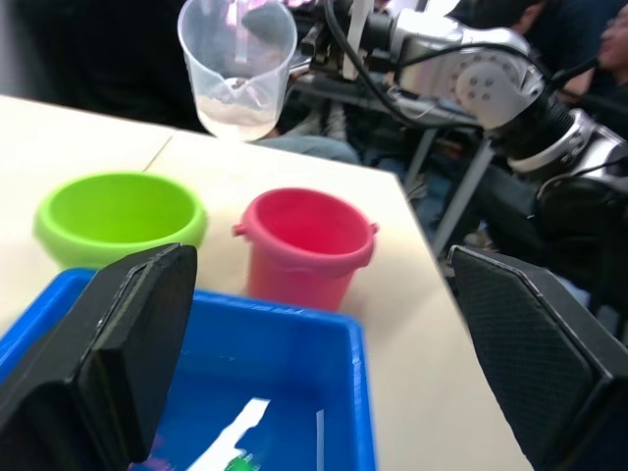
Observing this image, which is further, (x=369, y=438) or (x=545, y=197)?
(x=545, y=197)

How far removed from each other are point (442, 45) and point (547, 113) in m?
0.10

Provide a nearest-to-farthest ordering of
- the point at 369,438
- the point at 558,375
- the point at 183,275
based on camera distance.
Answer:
the point at 558,375 < the point at 183,275 < the point at 369,438

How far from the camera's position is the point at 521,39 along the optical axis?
29.2 centimetres

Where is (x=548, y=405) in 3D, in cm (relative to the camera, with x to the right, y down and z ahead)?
(3.9, 2.7, 6.3)

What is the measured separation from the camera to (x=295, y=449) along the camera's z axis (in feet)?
0.71

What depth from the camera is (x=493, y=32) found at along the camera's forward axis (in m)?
0.29

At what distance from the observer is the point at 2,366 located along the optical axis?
0.16 meters

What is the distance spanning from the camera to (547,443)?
0.06 metres

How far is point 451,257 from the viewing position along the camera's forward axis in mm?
95

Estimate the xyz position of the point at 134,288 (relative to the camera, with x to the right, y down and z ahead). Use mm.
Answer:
(-31, 8, 66)

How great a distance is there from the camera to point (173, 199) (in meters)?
0.31

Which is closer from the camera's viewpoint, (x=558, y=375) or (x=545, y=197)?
(x=558, y=375)

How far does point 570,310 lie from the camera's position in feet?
0.21

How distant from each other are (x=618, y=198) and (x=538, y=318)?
0.34 meters

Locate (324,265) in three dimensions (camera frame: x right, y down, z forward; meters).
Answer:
(0.007, 0.017, 0.265)

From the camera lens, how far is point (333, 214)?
0.34m

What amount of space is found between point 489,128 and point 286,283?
0.704 feet

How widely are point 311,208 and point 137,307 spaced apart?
28.1 cm

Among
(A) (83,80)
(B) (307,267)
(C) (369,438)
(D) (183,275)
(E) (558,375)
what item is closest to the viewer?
(E) (558,375)

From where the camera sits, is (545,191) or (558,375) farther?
(545,191)
